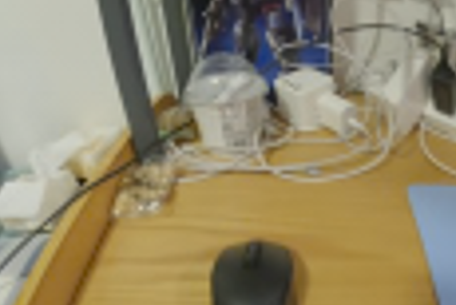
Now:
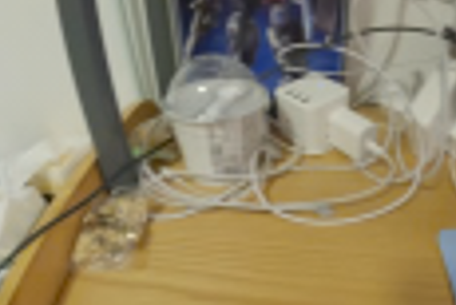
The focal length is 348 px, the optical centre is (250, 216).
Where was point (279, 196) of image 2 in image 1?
[278, 161]
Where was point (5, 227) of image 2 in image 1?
[45, 202]
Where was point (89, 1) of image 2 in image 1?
[126, 13]
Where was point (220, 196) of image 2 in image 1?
[230, 162]
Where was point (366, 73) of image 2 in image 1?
[352, 65]
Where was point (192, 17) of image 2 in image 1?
[204, 24]
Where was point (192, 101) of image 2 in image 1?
[207, 89]
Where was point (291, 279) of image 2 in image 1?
[286, 219]
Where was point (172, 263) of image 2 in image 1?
[194, 211]
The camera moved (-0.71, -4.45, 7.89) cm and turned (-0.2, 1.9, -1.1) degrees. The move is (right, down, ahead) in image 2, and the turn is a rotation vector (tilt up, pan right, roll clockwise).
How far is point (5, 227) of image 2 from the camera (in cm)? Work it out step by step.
Match in image 1: (45, 202)
Lens distortion: too large to triangulate
Depth by eye ≈ 37.5 cm
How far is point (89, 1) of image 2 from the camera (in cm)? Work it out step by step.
Match in image 1: (126, 13)
Lens distortion: too large to triangulate
Depth by eye ≈ 20.6 cm
